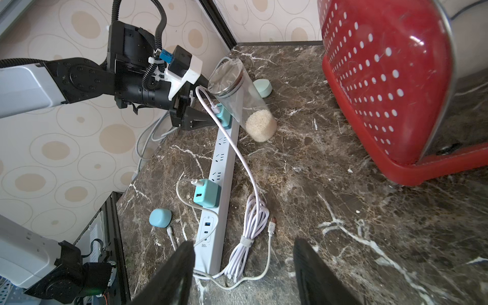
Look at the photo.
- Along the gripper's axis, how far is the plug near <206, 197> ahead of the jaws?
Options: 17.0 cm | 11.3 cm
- 17.0 cm
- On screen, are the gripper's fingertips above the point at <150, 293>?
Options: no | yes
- yes
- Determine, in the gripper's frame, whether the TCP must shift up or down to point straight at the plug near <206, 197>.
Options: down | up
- down
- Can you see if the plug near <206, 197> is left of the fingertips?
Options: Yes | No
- Yes
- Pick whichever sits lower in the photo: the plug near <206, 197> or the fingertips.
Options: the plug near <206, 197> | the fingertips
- the fingertips
